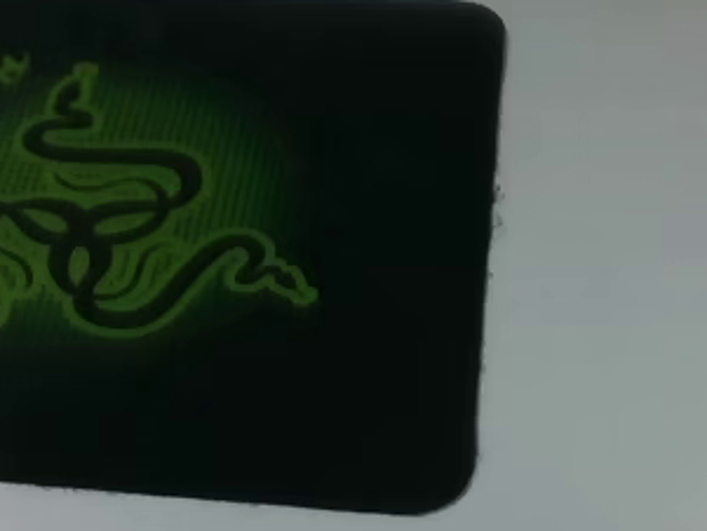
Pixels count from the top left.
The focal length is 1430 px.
How far back from the lens is the surface at (x=534, y=175)? Tell me briefly.
521 millimetres or so.

What distance separates the surface at (x=15, y=160) from the camera? Tell me briefly.
Depth: 526 millimetres.

At what distance from the camera does the surface at (x=527, y=351) appear? Tell me briefly.
Approximately 466 millimetres.

Work out how far the surface at (x=515, y=200) is from the surface at (x=81, y=306). Tell me briefly.
Looks like 157 millimetres.

How far does the camera sit from the surface at (x=36, y=160)? Tell me briefly.
Approximately 526 millimetres.

camera to the surface at (x=81, y=306) distance pls
Tell me briefly.
479 millimetres.

Give me the range from the camera to the surface at (x=515, y=200). Tell me briefly.
512 millimetres or so.

what depth is the surface at (x=513, y=276) at
Tell me briefly.
It's about 488 millimetres away.

